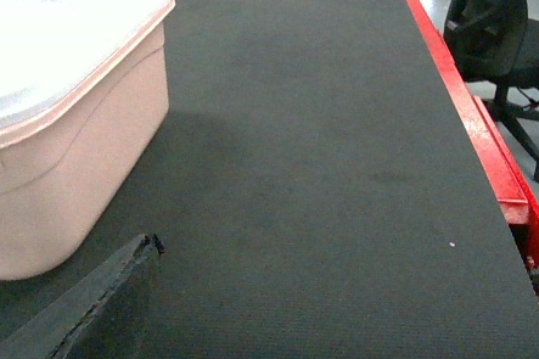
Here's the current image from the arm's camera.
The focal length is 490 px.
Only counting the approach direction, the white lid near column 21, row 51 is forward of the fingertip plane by 24.1 cm.
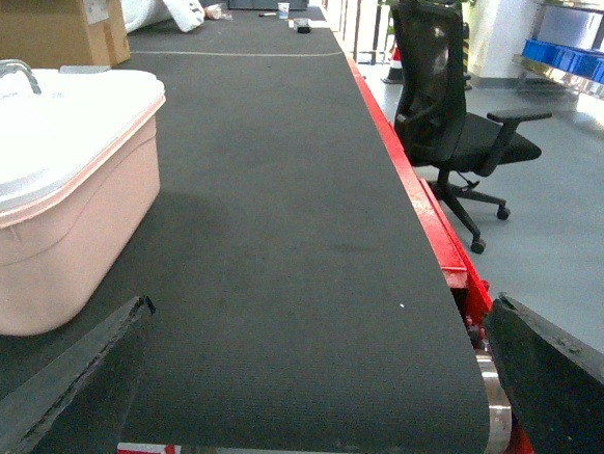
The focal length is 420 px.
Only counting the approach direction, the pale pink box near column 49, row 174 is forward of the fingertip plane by 19.3 cm.
